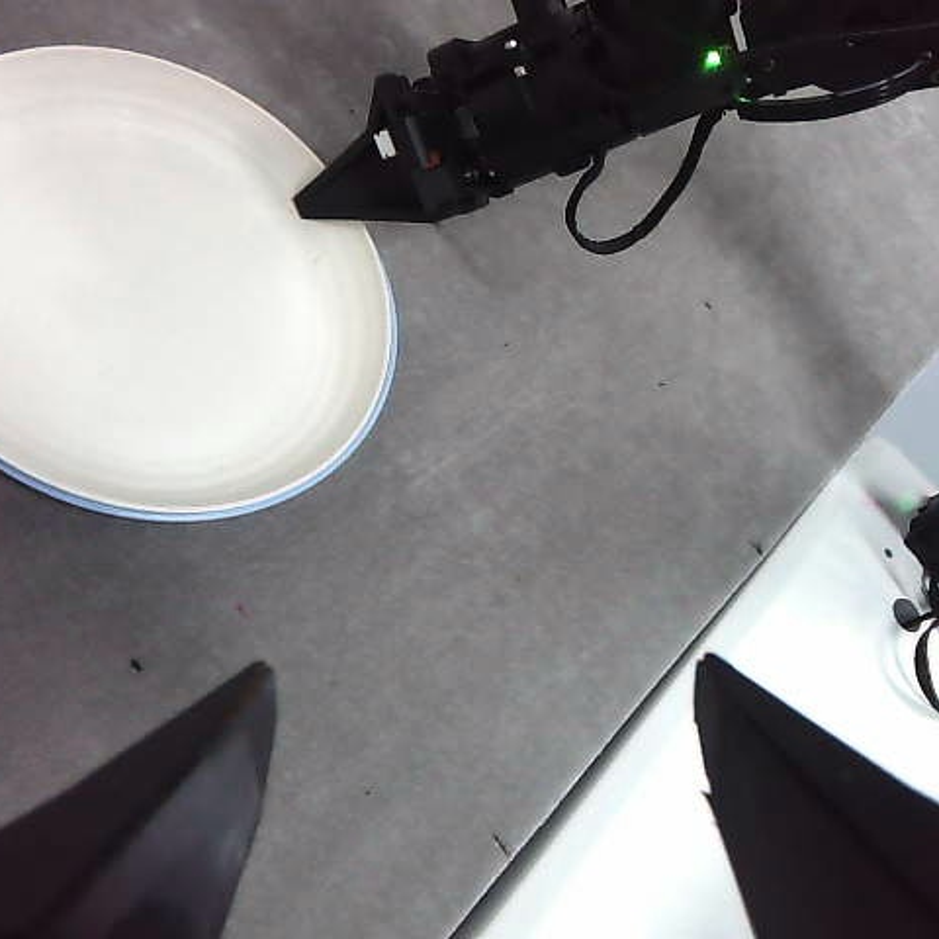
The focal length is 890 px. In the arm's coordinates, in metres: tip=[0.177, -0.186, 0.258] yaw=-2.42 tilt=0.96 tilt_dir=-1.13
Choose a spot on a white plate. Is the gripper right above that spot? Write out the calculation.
White plate: pixel (124, 274)
Spot straight below the gripper: (238, 887)
Gap right in the image: about -0.087 m
Gap up in the image: about 0.237 m
Image right, in the arm's axes = (cos(yaw), sin(yaw)) = (cos(-2.42), sin(-2.42)) = (-0.751, -0.661)
Image up, in the arm's axes = (-sin(yaw), cos(yaw)) = (0.661, -0.751)
Move = gap right * image right + gap up * image up = -0.087 * (-0.751, -0.661) + 0.237 * (0.661, -0.751) = (0.222, -0.120) m
Goal = tip + move = (0.177, -0.186) + (0.222, -0.120) = (0.399, -0.306) m
Distance to move = sqrt(0.222^2 + (-0.120)^2) = 0.252 m
Lined up (within 0.02 m)? 0.252 >= 0.02, so no
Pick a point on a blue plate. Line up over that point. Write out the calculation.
Blue plate: pixel (360, 437)
Spot straight below the gripper: (238, 887)
Gap right in the image: about 0.021 m
Gap up in the image: about 0.176 m
Image right, in the arm's axes = (cos(yaw), sin(yaw)) = (cos(-2.42), sin(-2.42)) = (-0.751, -0.661)
Image up, in the arm's axes = (-sin(yaw), cos(yaw)) = (0.661, -0.751)
Move = gap right * image right + gap up * image up = 0.021 * (-0.751, -0.661) + 0.176 * (0.661, -0.751) = (0.101, -0.146) m
Goal = tip + move = (0.177, -0.186) + (0.101, -0.146) = (0.278, -0.332) m
Distance to move = sqrt(0.101^2 + (-0.146)^2) = 0.178 m
Lined up before the move (within 0.02 m)? 0.178 >= 0.02, so no
